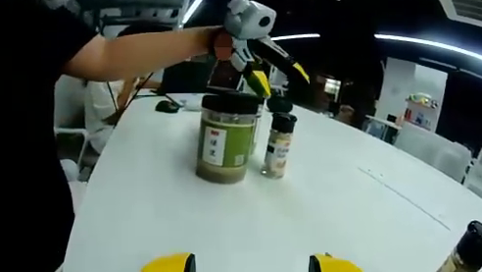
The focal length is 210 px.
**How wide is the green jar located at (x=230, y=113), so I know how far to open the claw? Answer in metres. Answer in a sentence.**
The span of the green jar located at (x=230, y=113) from edge to edge is 0.077 m.

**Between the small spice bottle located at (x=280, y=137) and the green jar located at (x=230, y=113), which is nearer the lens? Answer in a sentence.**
Looking at the green jar located at (x=230, y=113) and the small spice bottle located at (x=280, y=137), the camera sits closer to the green jar.

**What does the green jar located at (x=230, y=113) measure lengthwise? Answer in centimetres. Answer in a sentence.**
Judging from the image, the green jar located at (x=230, y=113) is about 13.1 cm long.

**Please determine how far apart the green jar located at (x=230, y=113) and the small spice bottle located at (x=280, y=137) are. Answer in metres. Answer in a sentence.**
Between the green jar located at (x=230, y=113) and the small spice bottle located at (x=280, y=137), the distance is 0.100 m.

